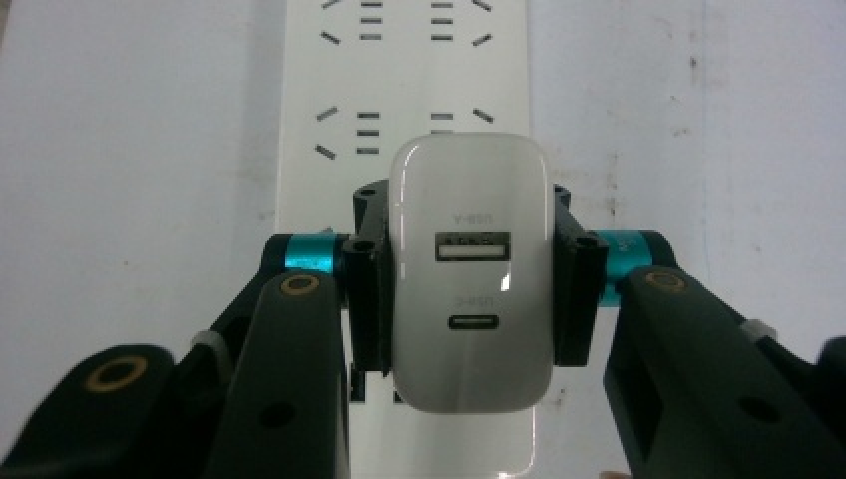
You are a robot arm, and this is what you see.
Q1. Does the power strip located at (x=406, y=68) have to move farther from or closer to the camera to get to the white charger?
A1. closer

Q2. If you start at the white charger and move toward the power strip in the picture, do you go down or up?
A2. up

Q3. Would the white charger be too wide to fit between fingers spread 0.8 in apart?
A3. yes

